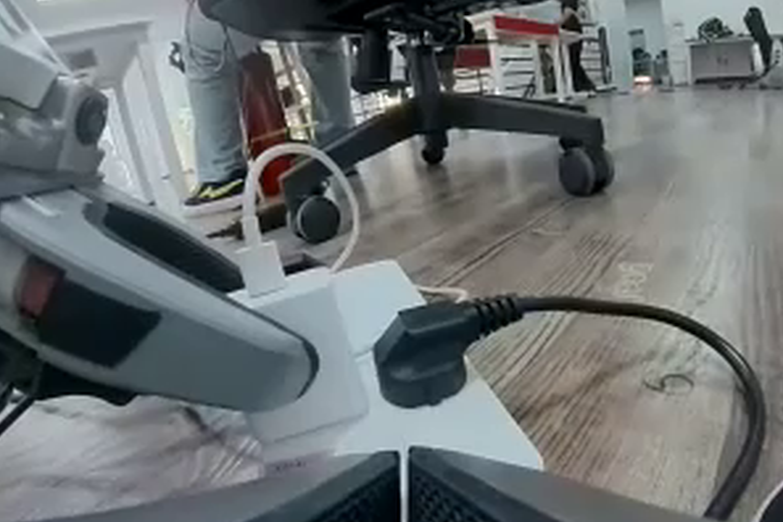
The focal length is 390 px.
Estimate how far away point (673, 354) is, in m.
0.18
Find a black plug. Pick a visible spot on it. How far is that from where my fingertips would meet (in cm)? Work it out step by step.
Where the fingertips would meet: pixel (385, 446), depth: about 10.7 cm
Black plug: pixel (420, 351), depth: about 14.1 cm
Forward = object depth - fingertip depth = 14.1 - 10.7 = 3.4 cm
Right of the fingertips: about 1.1 cm
Down from the fingertips: about -2.0 cm
Total distance = sqrt(forward^2 + right^2 + down^2) = sqrt(3.4^2 + 1.1^2 + (-2.0)^2) = 4.1 cm
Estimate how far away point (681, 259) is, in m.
0.27
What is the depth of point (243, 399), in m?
0.11
